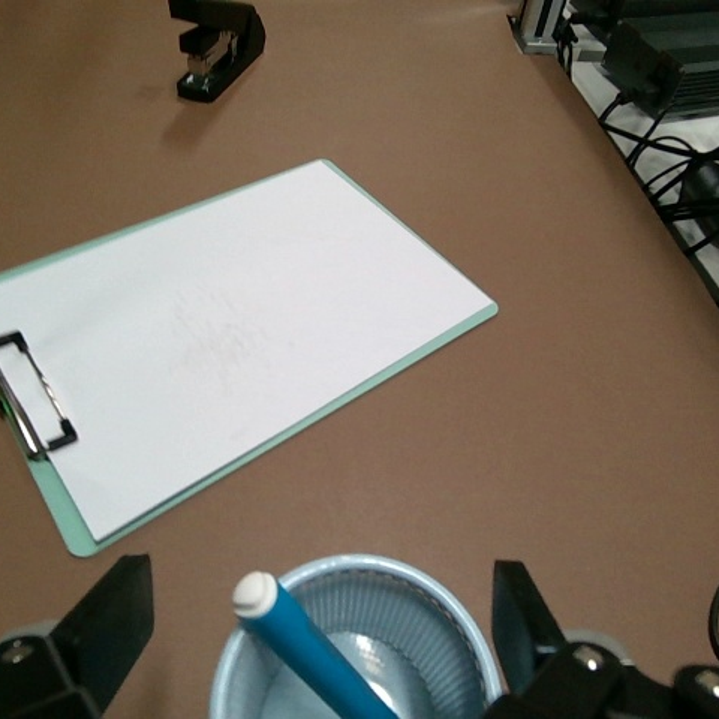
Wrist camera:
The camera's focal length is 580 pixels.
What direction, left or right, puts the gripper in line with the blue marker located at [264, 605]? Reply in plain English. Answer: To center on the blue marker, the arm must translate left.
Give me the in-plane correction for aiming the gripper at the light-blue cup. A rough figure will do. Reply in plain English. Answer: In the wrist camera view, aligning the jaws with the light-blue cup takes a move of 3 centimetres to the right and 5 centimetres down.
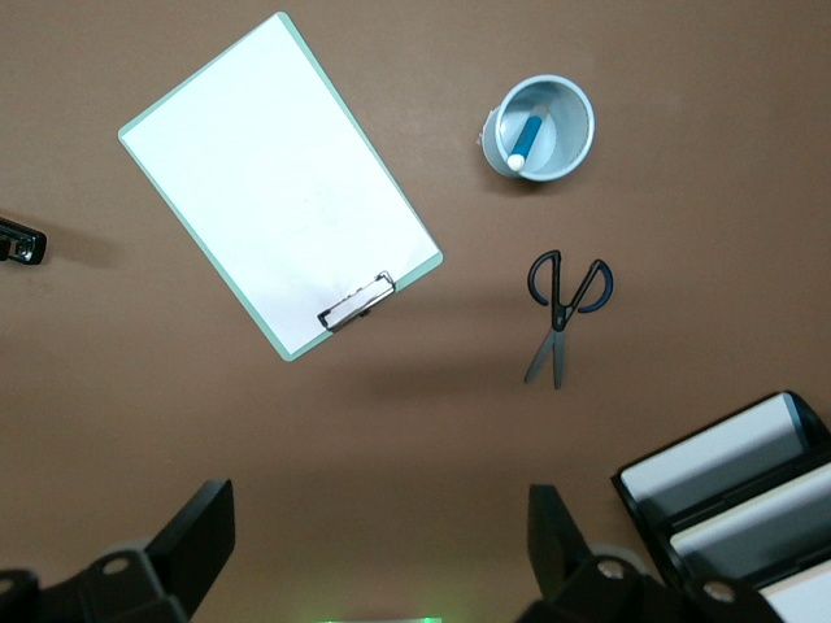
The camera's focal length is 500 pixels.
What direction, left or right, puts the gripper in line with the light-blue cup? Reply in plain English. Answer: To center on the light-blue cup, the arm must translate right.
Give me the in-plane correction for aiming the gripper at the blue marker. A rough figure will do. Reply in plain English. Answer: In the wrist camera view, aligning the jaws with the blue marker takes a move of 11 centimetres to the right and 17 centimetres up.
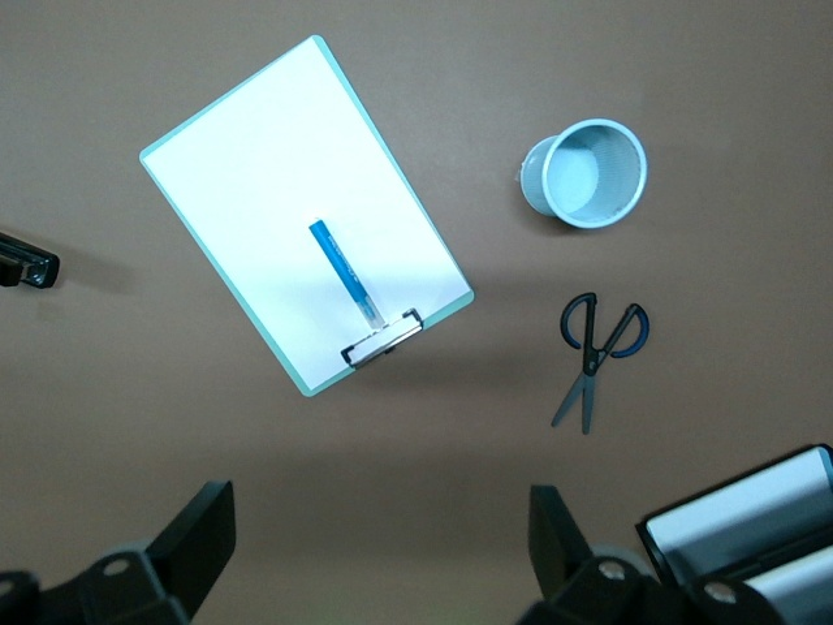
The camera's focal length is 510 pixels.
What direction, left or right, puts the gripper in line with the blue marker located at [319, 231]? Reply in plain English. Answer: To center on the blue marker, the arm must translate left.
Give me the in-plane correction for aiming the gripper at the light-blue cup. A rough figure will do. Reply in plain English. Answer: In the wrist camera view, aligning the jaws with the light-blue cup takes a move of 18 centimetres to the right and 16 centimetres up.
